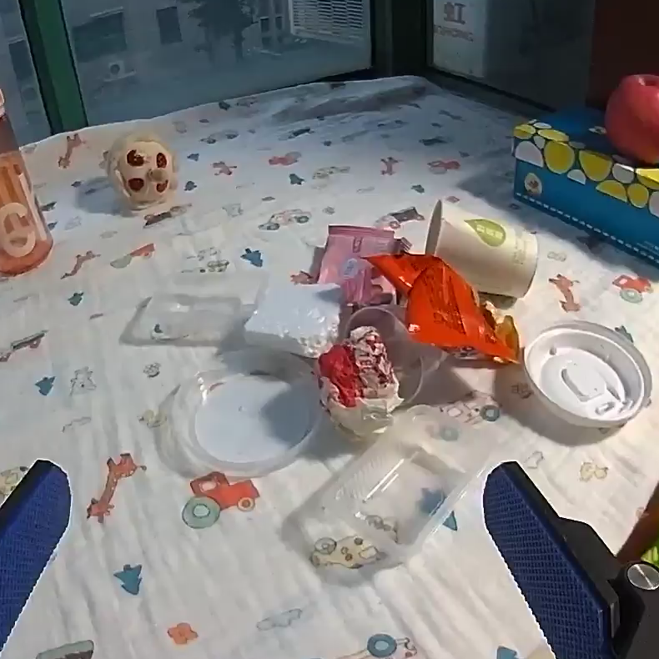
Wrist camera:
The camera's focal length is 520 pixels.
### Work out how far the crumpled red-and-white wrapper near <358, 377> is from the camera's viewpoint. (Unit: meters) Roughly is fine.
~0.28 m.

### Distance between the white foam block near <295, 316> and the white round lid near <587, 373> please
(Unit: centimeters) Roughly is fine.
~21 cm.

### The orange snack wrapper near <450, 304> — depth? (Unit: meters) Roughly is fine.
~0.30 m.

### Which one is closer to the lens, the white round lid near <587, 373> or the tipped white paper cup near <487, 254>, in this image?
The white round lid.

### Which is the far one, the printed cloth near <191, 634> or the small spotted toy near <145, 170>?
The small spotted toy.

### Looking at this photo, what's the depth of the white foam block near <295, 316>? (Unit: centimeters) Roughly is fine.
~35 cm.

